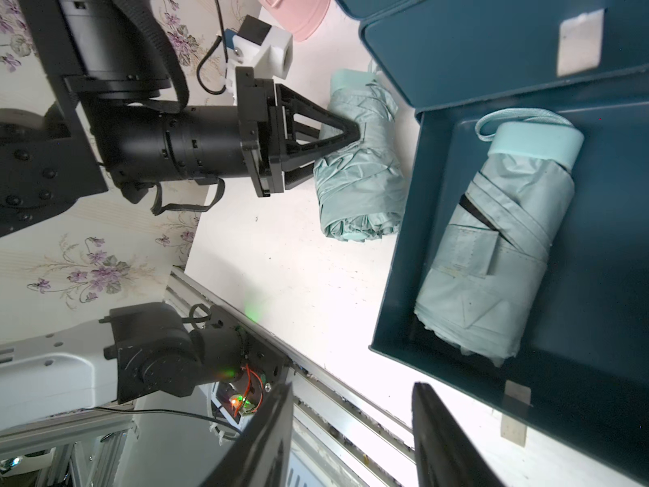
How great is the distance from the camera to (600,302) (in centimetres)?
15.8

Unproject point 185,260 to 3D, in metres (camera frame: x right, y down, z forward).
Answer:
(-0.303, 0.035, 0.628)

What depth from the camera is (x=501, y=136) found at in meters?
0.189

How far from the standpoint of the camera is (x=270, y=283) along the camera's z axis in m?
0.385

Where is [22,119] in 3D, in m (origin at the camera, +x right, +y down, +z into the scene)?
(-0.181, -0.070, 0.180)

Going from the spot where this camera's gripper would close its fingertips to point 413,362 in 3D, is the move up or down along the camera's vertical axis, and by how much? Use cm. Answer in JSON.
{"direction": "down", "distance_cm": 2.3}

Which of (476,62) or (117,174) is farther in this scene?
(117,174)

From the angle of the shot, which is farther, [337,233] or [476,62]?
[337,233]

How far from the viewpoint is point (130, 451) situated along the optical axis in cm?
56.5

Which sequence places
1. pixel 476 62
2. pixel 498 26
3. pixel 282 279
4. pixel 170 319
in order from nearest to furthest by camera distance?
pixel 498 26
pixel 476 62
pixel 170 319
pixel 282 279

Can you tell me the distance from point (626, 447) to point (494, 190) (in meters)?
0.152

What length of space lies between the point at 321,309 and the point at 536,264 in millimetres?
214

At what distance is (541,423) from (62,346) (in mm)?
350

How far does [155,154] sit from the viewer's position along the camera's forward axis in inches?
8.94

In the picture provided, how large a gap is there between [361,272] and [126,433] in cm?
62.4

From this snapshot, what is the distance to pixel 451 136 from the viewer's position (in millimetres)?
236

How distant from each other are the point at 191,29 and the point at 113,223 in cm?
38.9

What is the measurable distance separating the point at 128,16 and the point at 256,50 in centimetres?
9.0

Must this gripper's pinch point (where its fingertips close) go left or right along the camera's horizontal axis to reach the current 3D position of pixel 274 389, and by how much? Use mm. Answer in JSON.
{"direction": "left", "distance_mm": 24}

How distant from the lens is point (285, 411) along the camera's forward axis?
9.1 cm

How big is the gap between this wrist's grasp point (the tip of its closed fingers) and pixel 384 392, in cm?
17.5

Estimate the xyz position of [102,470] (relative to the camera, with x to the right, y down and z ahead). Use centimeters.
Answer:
(-47.7, 45.7, 63.3)

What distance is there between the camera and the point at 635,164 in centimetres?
15.7

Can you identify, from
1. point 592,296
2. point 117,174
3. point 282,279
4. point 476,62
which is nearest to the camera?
point 476,62

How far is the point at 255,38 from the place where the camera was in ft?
0.808

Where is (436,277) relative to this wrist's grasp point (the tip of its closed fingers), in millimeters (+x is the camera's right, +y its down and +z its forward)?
(77, -26, 106)

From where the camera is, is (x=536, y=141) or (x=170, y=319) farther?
(x=170, y=319)
